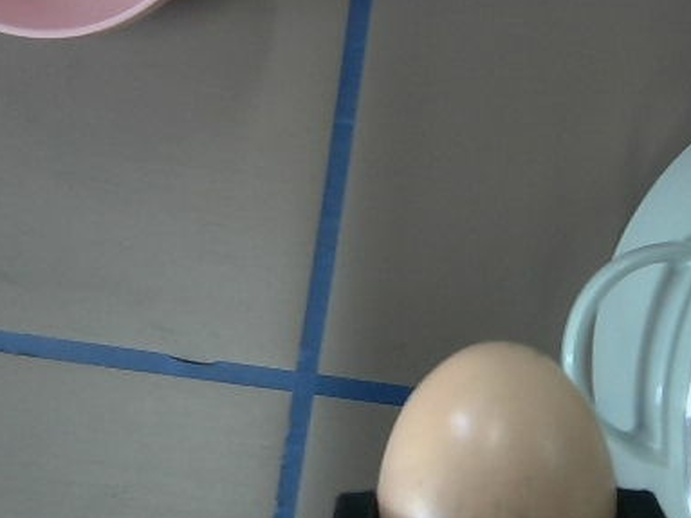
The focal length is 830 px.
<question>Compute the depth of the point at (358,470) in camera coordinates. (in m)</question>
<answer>About 0.392m</answer>
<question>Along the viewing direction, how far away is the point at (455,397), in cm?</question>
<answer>About 14.6cm</answer>
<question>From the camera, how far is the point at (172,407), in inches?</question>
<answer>About 15.6in</answer>
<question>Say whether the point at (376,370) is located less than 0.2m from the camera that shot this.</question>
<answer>No</answer>
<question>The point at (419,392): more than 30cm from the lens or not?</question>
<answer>No</answer>
